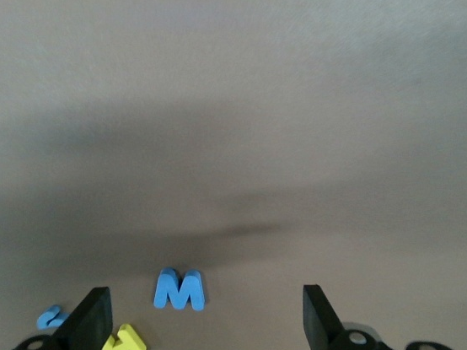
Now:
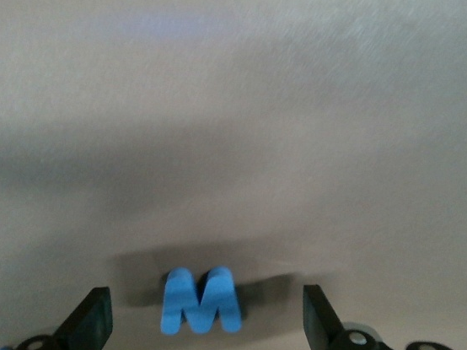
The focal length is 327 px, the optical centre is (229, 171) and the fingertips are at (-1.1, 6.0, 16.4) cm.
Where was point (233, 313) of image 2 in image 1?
[199, 299]
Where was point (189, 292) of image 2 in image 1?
[172, 284]
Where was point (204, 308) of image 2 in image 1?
[181, 294]
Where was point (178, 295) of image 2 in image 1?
[166, 285]
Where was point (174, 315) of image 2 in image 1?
[162, 296]
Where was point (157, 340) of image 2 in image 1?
[150, 309]
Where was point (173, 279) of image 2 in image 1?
[164, 274]
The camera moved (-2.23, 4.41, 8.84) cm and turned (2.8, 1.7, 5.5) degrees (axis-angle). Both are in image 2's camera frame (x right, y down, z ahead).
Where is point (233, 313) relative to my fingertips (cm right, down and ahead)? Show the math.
In image 1: (199, 299)
Lens distortion: small
Without the rotation = (199, 299) rotated by (-2.8, -1.7, -5.5) degrees = (202, 321)
Parallax in x = 202 - 233 = -31 px
Pixels from centre = 202 - 229 = -27 px
Depth = (focal length * move right - pixels from centre * move ahead) / parallax = (327 * (-2.23) - (-27) * 8.84) / (-31) = (-729.21 - (-238.68)) / (-31) = -490.53 / (-31) = 15.8 cm
Right of the camera = (x - centre x) * depth / focal length = (233 - 229) * 15.8 / 327 = 0.2 cm
Down from the camera = (y - centre y) * depth / focal length = (313 - 171) * 15.8 / 327 = 6.9 cm
Offset = (right, down, depth) - fingertips = (0.2, 6.9, 15.8) - (-1.1, 6.0, 16.4) = (1.3, 0.9, -0.6) cm
Between the fingers? yes
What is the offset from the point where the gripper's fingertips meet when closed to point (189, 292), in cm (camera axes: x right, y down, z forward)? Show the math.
In image 1: (172, 284)
Lens distortion: small
Without the rotation = (172, 284) rotated by (-2.8, -1.7, -5.5) degrees = (173, 308)
Parallax in x = 173 - 189 = -16 px
Pixels from centre = 173 - 229 = -56 px
Depth = (focal length * move right - pixels from centre * move ahead) / parallax = (327 * (-2.23) - (-56) * 8.84) / (-16) = (-729.21 - (-495.04)) / (-16) = -234.17 / (-16) = 14.6 cm
Right of the camera = (x - centre x) * depth / focal length = (189 - 229) * 14.6 / 327 = -1.8 cm
Down from the camera = (y - centre y) * depth / focal length = (292 - 171) * 14.6 / 327 = 5.4 cm
Offset = (right, down, depth) - fingertips = (-1.8, 5.4, 14.6) - (-1.1, 6.0, 16.4) = (-0.7, -0.6, -1.8) cm
Between the fingers? yes
